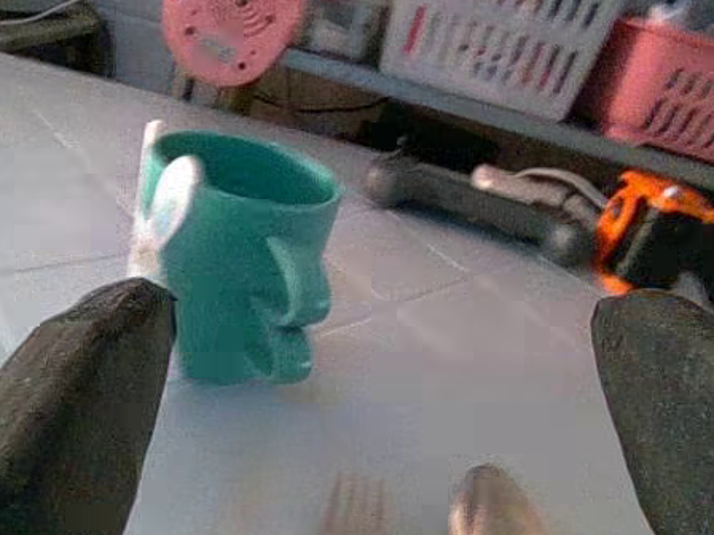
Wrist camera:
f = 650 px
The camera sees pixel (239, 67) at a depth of 65.5 cm.
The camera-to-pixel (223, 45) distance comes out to 63.9 cm.
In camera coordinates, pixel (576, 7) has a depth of 66.6 cm.
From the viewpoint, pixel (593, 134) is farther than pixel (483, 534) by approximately 50.6 cm.
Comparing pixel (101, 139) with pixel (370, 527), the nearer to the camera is pixel (370, 527).
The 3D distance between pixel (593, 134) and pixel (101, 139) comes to 51.8 cm.
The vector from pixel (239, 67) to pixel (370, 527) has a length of 53.4 cm.
